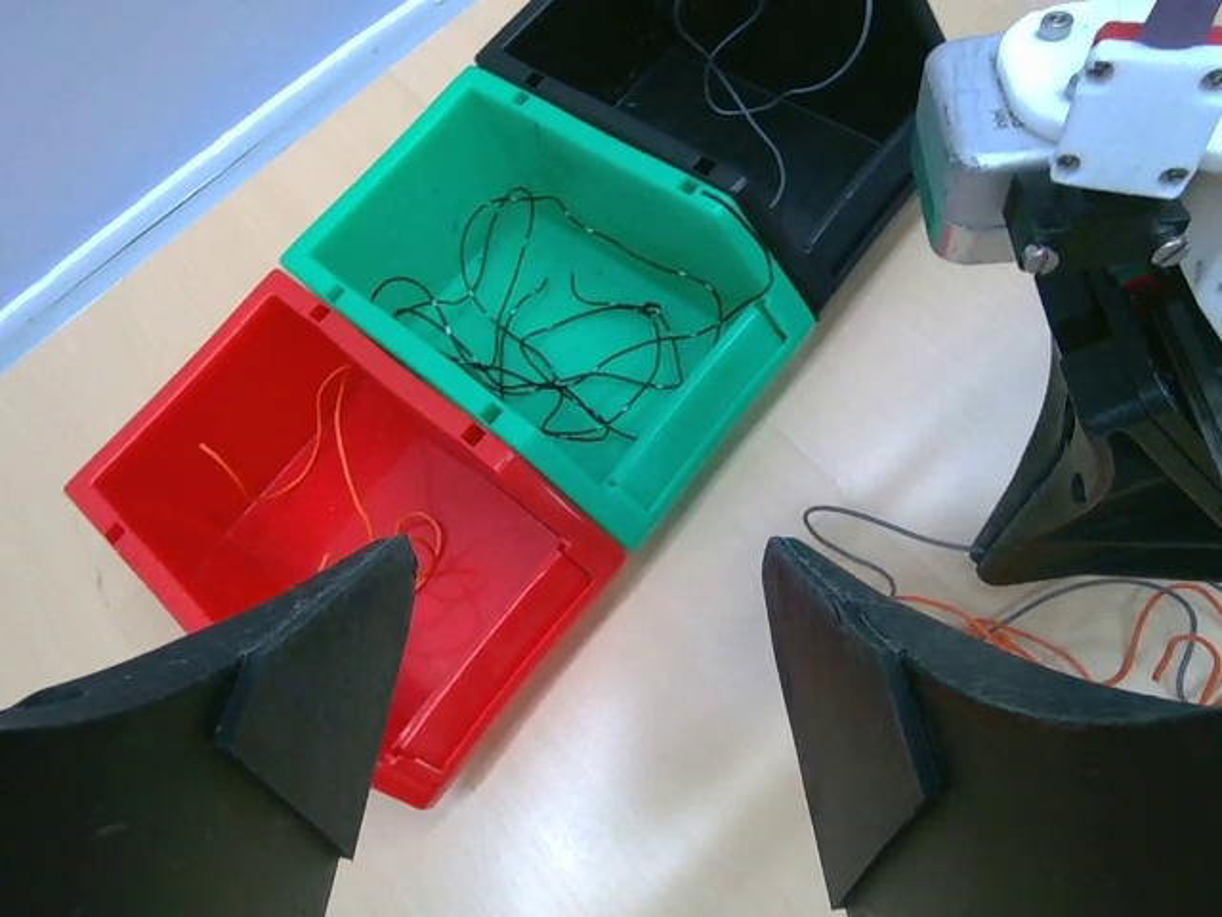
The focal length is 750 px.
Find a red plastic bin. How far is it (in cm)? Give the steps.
Pixel: (180, 491)
Edges: (165, 386), (520, 681)
Size in pixels = √((520 − 165)² + (681 − 386)²) = 462 px
True size ≈ 18.2 cm
Distance from the camera = focal length × true size / size in pixels = 750 × 18.2 / 462 = 29.5 cm
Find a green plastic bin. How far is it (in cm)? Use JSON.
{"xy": [631, 316], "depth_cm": 34.8}
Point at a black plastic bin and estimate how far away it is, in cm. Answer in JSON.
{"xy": [613, 62], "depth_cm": 37.4}
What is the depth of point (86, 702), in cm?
7.0
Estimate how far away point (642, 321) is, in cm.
34.7
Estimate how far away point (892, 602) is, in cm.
10.4
